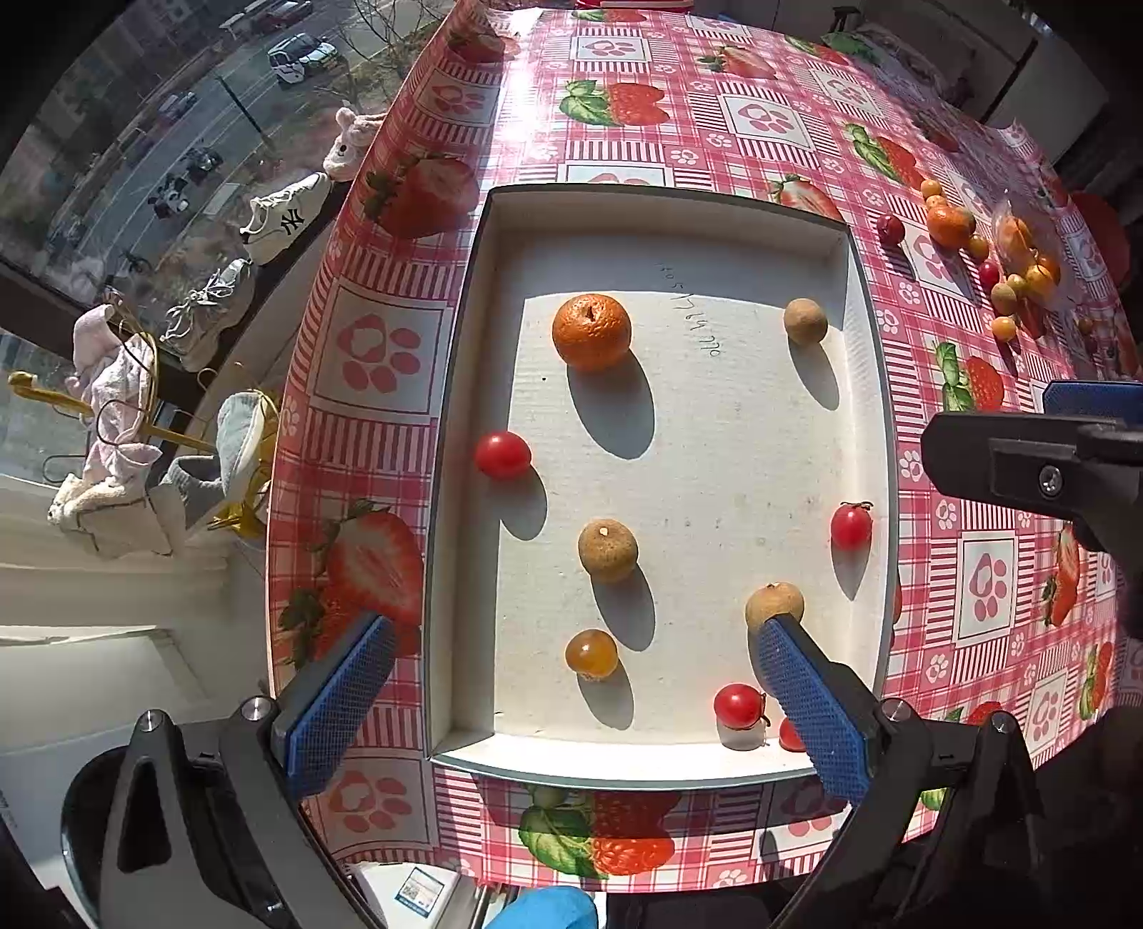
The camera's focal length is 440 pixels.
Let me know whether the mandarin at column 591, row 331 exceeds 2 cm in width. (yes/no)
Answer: Yes
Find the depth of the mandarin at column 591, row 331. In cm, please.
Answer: 18.3 cm from the camera.
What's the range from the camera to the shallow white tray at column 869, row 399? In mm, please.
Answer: About 189 mm.
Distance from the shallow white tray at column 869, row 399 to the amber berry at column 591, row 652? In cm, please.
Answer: About 18.5 cm, straight-line.
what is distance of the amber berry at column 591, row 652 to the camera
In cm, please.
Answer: It's roughly 17.7 cm from the lens.
